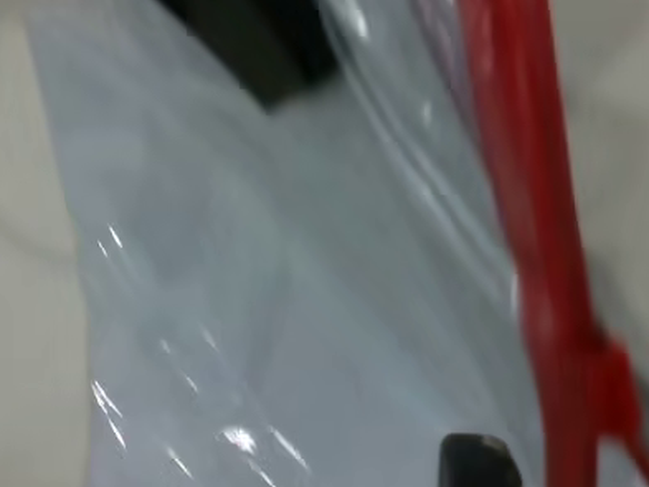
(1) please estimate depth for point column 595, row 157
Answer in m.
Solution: Roughly 0.287m
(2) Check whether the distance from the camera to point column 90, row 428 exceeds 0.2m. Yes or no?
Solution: Yes
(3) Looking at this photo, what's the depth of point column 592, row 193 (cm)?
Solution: Roughly 28.6cm
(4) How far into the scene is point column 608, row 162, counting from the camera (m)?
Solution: Roughly 0.287m
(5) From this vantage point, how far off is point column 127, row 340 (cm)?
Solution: Roughly 30.7cm
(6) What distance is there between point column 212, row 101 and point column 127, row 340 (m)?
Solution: Roughly 0.081m
